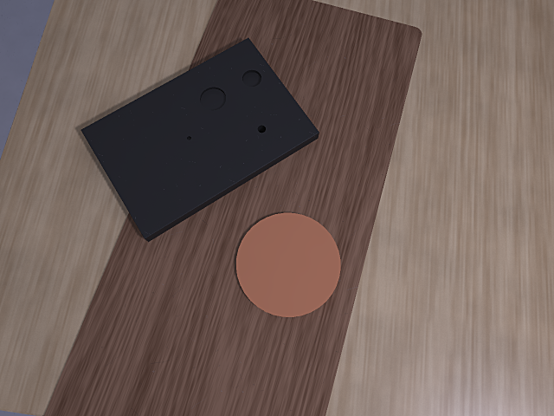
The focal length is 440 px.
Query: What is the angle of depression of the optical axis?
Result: about 74 deg
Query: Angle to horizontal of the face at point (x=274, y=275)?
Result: about 0 deg
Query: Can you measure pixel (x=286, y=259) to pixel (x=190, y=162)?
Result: about 14.0 cm
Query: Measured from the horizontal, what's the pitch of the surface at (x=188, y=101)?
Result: about 0 deg
